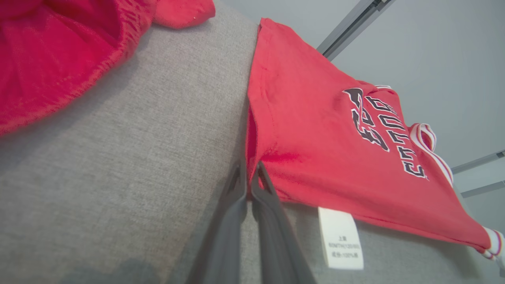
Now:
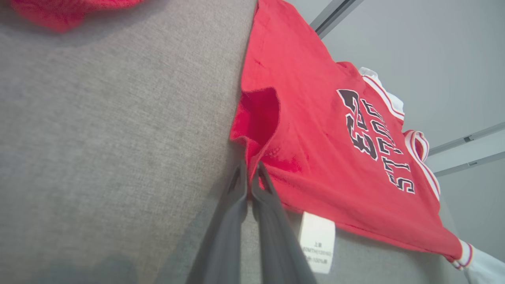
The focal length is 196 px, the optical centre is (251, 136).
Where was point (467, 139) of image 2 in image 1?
[500, 154]
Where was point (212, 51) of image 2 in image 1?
[191, 131]
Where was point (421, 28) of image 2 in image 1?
[444, 41]
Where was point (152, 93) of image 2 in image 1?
[91, 234]
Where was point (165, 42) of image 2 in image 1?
[120, 138]
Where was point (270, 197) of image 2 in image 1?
on the gripper
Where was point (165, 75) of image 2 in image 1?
[115, 195]
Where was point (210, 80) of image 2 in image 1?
[184, 182]
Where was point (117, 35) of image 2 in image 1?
[48, 147]
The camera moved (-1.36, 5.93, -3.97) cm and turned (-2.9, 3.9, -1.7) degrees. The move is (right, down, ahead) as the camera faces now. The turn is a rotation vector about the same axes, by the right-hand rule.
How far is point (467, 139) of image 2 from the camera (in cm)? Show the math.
Same point in image 1: (500, 154)
Lens distortion: too large to triangulate
Estimated depth ~ 95.1 cm
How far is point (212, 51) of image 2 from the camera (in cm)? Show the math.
Same point in image 1: (191, 131)
Lens distortion: small
Corrected for the turn = (191, 131) rotated by (2.9, -3.9, 1.7) degrees = (176, 119)
Parallax in y = 119 - 51 = 68 px
Pixels from centre = 119 - 136 = -17 px
Depth = (focal length * move down - pixels from centre * move ahead) / parallax = (196 * 5.93 - (-17) * (-3.97)) / 68 = (1162.28 - 67.49) / 68 = 1094.79 / 68 = 16.1 cm
